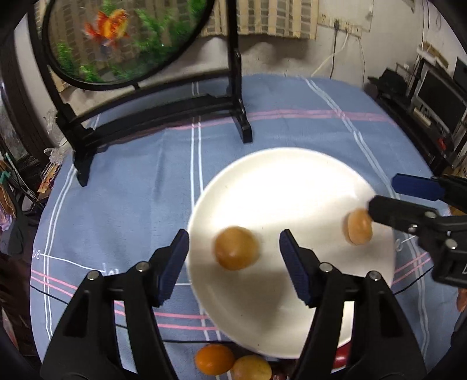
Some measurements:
closer to camera: the brownish-yellow round fruit seen at (x=235, y=245) or the white plate seen at (x=270, y=191)?
a: the white plate
b: the brownish-yellow round fruit
b
Tell me which of the blue cloth seen at (x=106, y=226) and the brown round fruit seen at (x=357, y=224) sits nearer to the lens.
a: the blue cloth
b: the brown round fruit
b
Compared to 2 cm, is the brownish-yellow round fruit seen at (x=235, y=245) wider?
a: Yes
b: No
a
